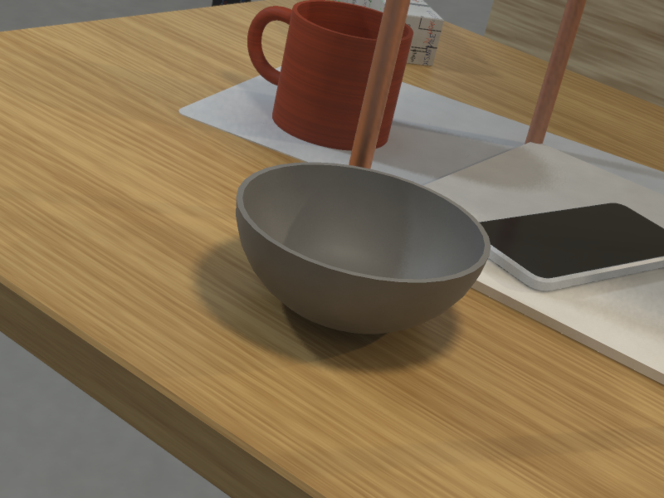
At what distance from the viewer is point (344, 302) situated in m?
0.508

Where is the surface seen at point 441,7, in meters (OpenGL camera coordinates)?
(0.467, 1.032, -4.934)

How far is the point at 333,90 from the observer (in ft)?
2.420

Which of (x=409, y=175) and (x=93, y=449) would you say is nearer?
(x=409, y=175)

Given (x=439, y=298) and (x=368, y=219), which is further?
(x=368, y=219)

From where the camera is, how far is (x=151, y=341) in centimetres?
50.9

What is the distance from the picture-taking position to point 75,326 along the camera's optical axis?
1.663ft

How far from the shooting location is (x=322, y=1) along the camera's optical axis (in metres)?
0.784

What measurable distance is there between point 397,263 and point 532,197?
168 mm

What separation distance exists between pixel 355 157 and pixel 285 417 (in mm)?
198

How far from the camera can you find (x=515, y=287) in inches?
24.23

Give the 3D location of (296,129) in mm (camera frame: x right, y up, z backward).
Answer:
(-23, 79, -757)

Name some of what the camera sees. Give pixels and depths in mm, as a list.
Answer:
- bowl (358,240): 609 mm
- mug (325,70): 733 mm

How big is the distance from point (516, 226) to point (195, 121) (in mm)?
224

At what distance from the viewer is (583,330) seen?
0.588 meters

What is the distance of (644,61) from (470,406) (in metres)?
0.904

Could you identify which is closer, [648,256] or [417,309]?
[417,309]

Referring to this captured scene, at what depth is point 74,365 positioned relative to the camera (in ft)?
1.678
